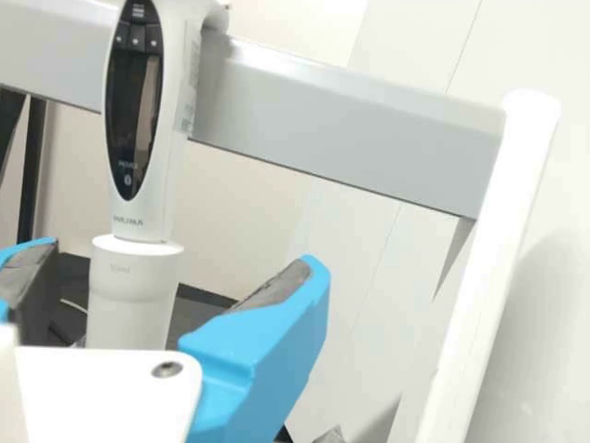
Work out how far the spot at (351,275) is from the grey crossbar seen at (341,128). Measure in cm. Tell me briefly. The distance from the spot at (351,275) to the grey crossbar seen at (341,128) is 21.8 cm.
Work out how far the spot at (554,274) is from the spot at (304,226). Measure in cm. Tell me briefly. The distance from the spot at (554,274) to the spot at (304,226) is 28.1 cm.
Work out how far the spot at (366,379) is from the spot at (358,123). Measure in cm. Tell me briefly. The distance from the spot at (366,379) to the spot at (358,123) is 23.9 cm.
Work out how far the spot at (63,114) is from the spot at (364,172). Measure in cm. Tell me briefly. The distance from the spot at (63,114) to the spot at (364,172) is 106.4 cm.
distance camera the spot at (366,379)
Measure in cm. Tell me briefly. Measured from the camera, the spot at (366,379) is 34.2 cm away.
